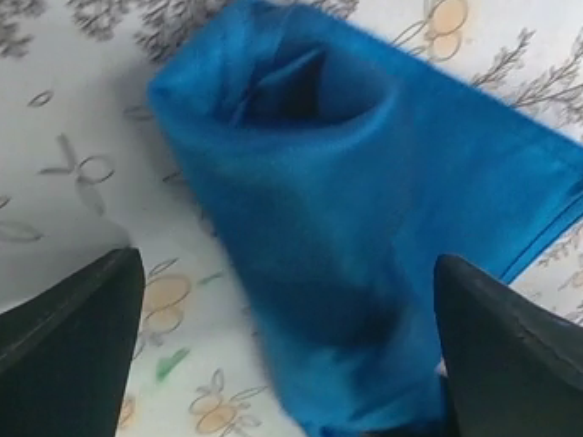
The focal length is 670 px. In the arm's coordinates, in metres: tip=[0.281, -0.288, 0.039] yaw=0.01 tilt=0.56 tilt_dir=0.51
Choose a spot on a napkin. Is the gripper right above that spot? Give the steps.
Napkin: pixel (356, 183)
Spot straight below the gripper: (285, 269)
Error right in the image ≈ 0.010 m
Error up in the image ≈ 0.027 m
Image right, in the arm's axes = (cos(yaw), sin(yaw)) = (cos(0.01), sin(0.01)) = (1.000, 0.010)
Image up, in the arm's axes = (-sin(yaw), cos(yaw)) = (-0.010, 1.000)
Move = error right × image right + error up × image up = 0.010 × (1.000, 0.010) + 0.027 × (-0.010, 1.000) = (0.010, 0.027) m
Goal = tip + move = (0.281, -0.288) + (0.010, 0.027) = (0.291, -0.261) m
Distance to move = √(0.010² + 0.027²) = 0.029 m
Lined up (within 0.02 m)? 0.029 ≥ 0.02, so no
